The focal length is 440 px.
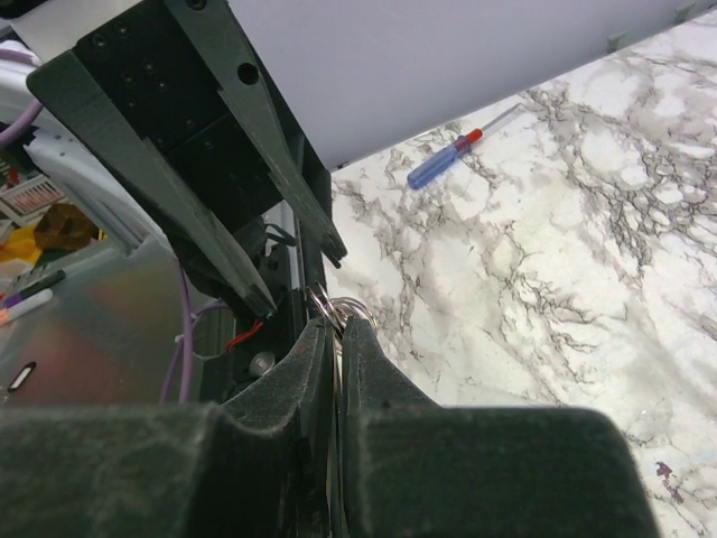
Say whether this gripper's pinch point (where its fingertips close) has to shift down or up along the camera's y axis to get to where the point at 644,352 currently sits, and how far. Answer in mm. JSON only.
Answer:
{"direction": "down", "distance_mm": 42}

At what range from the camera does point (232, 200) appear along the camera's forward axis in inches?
8.37

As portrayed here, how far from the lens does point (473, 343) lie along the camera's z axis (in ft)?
1.292

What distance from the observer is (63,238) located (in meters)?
1.969

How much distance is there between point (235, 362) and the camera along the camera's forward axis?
0.476m

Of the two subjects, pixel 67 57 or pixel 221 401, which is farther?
pixel 221 401

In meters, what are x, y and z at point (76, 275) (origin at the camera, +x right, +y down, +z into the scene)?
(-0.496, 0.005, 0.755)

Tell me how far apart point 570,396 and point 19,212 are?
2.556 m

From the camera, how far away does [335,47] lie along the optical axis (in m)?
0.614

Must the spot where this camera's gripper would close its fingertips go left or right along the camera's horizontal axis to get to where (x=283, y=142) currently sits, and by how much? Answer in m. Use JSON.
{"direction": "left", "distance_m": 0.024}

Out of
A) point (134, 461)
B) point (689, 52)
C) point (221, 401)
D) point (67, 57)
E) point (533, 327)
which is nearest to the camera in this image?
point (134, 461)

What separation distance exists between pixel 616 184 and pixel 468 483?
510mm

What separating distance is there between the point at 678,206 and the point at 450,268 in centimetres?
22.0

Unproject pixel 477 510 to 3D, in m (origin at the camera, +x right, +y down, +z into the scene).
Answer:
(0.008, 0.016, 0.028)

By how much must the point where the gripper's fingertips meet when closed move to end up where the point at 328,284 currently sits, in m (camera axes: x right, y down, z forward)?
(-0.033, -0.006, 0.366)

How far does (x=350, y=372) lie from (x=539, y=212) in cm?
42.9

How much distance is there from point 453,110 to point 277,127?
603mm

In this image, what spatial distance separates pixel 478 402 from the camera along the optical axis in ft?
1.167

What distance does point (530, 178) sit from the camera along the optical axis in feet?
1.668

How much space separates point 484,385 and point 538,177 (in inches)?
10.52

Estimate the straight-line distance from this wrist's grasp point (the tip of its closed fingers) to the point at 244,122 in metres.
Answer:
0.087

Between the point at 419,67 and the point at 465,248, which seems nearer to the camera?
the point at 465,248

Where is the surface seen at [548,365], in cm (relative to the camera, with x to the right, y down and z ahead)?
(15.2, 7.6, 35.5)

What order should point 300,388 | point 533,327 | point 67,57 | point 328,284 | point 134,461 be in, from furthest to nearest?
point 328,284 > point 533,327 > point 67,57 > point 300,388 > point 134,461

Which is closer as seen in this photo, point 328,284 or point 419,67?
point 328,284

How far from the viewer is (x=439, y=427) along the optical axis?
0.032 metres

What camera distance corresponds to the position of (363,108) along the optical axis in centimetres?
67.9
